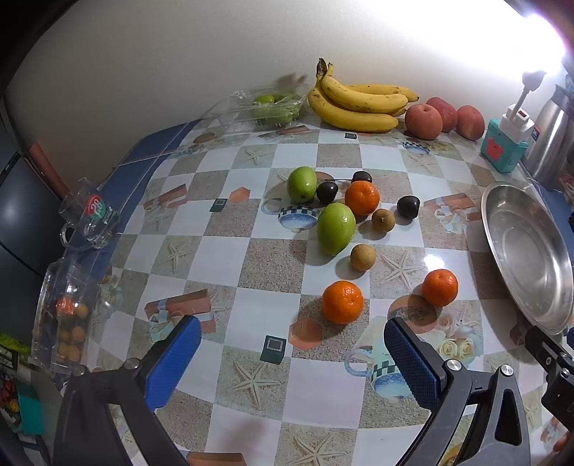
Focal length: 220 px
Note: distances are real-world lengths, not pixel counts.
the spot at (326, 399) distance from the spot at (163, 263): 24.5cm.
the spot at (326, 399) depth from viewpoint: 15.6cm.
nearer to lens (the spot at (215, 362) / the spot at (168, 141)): The spot at (215, 362).
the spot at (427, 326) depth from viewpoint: 17.2cm.
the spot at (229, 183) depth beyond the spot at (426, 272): 10.7cm.
